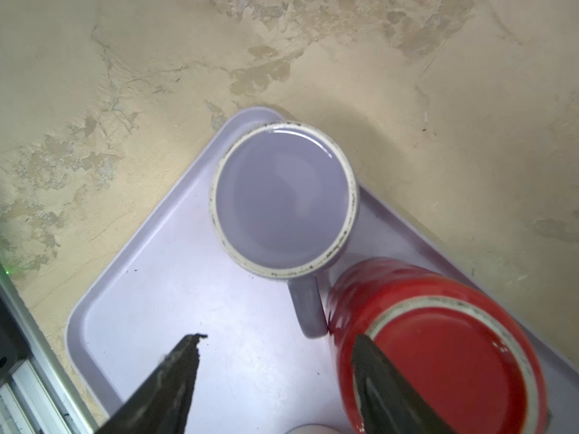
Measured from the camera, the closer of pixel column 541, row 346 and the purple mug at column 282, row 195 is the purple mug at column 282, row 195.
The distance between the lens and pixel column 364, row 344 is 8.9 centimetres.
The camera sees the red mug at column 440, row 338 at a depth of 10.8 centimetres.
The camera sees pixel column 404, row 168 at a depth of 20.2 centimetres.
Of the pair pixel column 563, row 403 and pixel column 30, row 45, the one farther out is pixel column 30, row 45.
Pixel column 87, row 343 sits 21.2 centimetres from the camera.
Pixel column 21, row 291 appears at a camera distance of 22.9 centimetres.
